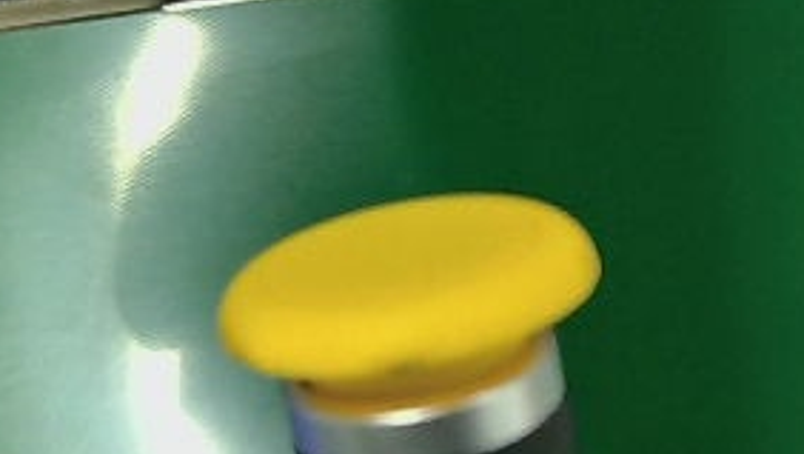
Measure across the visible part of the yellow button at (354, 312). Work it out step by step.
Physical size ~ 4.1 cm
Endpoints: (225, 334), (596, 272)
Size in the image = sqrt((596 - 225)**2 + (334 - 272)**2) = 376 px
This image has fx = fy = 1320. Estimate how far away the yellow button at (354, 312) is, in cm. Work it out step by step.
Depth = focal length * physical size / size in the image = 1320 * 4.1 / 376 = 14.4 cm
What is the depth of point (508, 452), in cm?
13.4
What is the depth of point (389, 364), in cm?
13.4
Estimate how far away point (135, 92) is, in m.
0.270
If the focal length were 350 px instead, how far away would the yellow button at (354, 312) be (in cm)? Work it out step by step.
Depth = focal length * physical size / size in the image = 350 * 4.1 / 376 = 3.8 cm
